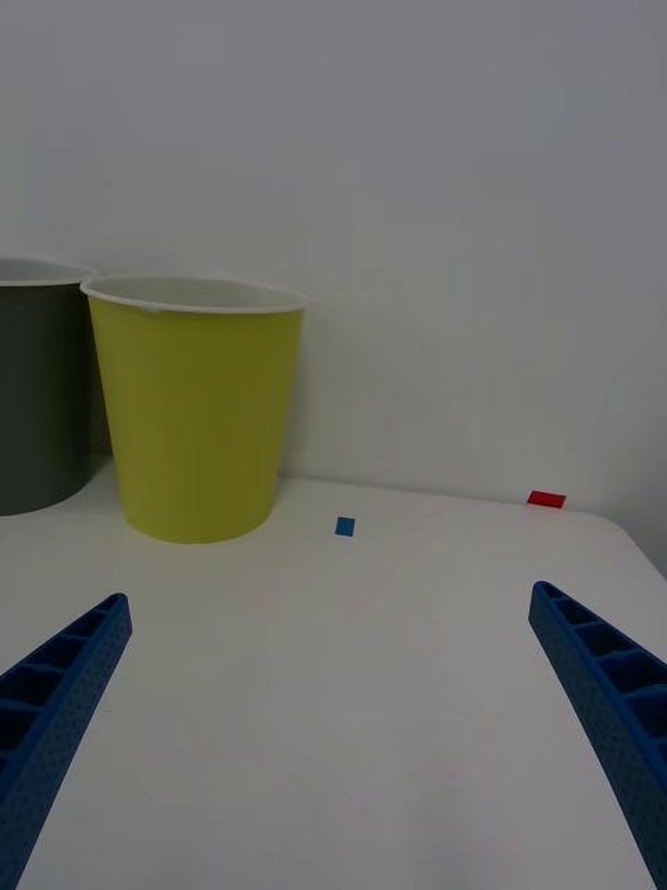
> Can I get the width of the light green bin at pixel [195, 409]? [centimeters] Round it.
17 centimeters
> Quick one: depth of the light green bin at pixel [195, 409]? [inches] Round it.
18 inches
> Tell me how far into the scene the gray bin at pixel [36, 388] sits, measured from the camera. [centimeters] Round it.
51 centimeters
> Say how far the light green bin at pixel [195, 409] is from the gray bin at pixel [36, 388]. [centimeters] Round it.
17 centimeters
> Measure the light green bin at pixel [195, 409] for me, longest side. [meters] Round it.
0.28 meters
